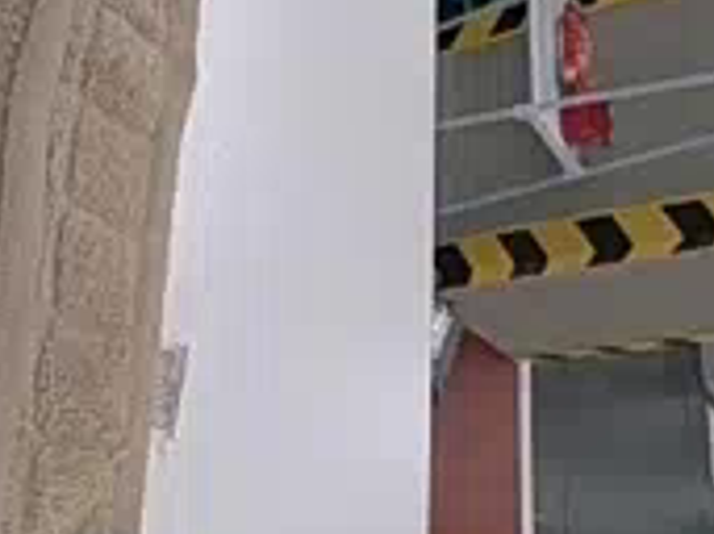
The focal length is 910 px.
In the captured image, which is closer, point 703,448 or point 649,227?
point 649,227

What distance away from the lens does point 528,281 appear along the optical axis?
7.490 feet

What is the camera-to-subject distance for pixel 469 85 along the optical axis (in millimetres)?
2382

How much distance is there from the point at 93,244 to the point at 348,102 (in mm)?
164

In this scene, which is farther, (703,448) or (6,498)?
(703,448)

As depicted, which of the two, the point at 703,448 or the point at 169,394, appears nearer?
the point at 169,394

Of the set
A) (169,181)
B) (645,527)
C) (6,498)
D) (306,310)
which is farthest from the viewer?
(645,527)

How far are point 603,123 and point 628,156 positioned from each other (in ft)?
0.47

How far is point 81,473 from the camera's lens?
0.21 metres

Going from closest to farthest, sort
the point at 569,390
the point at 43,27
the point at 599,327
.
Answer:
the point at 43,27 → the point at 599,327 → the point at 569,390

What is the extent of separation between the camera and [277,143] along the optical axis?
0.32 meters

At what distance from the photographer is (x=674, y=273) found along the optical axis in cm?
219.1

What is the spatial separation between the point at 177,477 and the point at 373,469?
0.371ft

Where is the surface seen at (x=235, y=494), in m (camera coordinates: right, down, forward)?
(-0.037, 0.068, 0.266)

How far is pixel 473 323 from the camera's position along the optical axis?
102.04 inches

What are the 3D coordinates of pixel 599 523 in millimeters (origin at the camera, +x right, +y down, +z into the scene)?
(956, 1018, 3559)

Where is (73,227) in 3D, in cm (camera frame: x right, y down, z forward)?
(-7.1, -1.0, 22.5)

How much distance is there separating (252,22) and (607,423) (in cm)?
382.8

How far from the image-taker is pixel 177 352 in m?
0.25

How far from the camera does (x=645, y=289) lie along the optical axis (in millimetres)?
2314

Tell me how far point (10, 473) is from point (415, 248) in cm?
24.0

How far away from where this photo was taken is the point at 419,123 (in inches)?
16.83

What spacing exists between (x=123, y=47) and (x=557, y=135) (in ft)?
5.79
